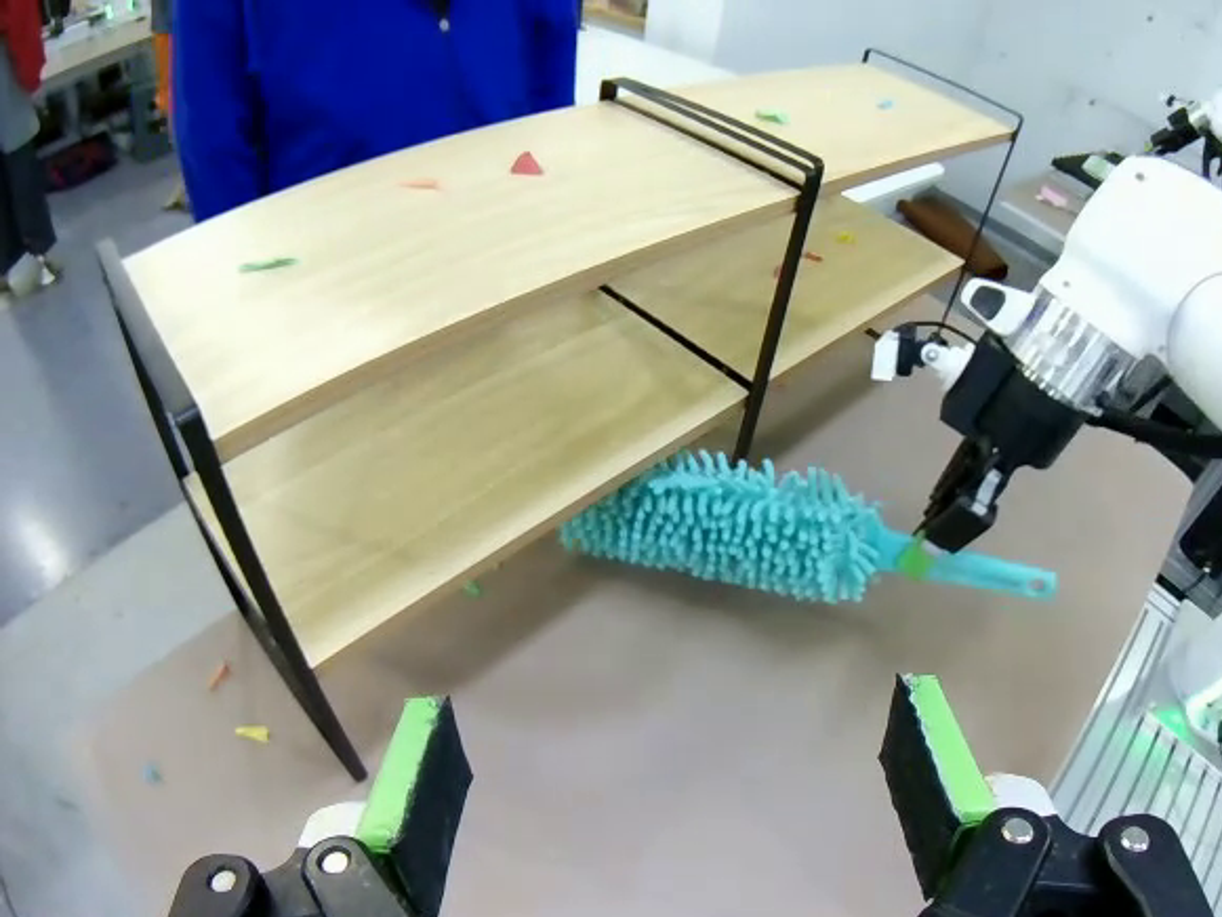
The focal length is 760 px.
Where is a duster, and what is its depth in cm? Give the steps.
Location: (737, 526)
Endpoints: (800, 600), (826, 475)
Apparent span = sqrt((826 - 800)^2 + (600 - 475)^2) = 128 px
Real span ≈ 10.1 cm
Depth = focal length * real span / apparent span = 760 * 10.1 / 128 = 60.0 cm
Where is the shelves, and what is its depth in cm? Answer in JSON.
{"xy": [419, 253], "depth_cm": 37.7}
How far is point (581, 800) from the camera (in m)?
0.54
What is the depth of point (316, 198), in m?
0.41
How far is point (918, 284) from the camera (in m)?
0.78
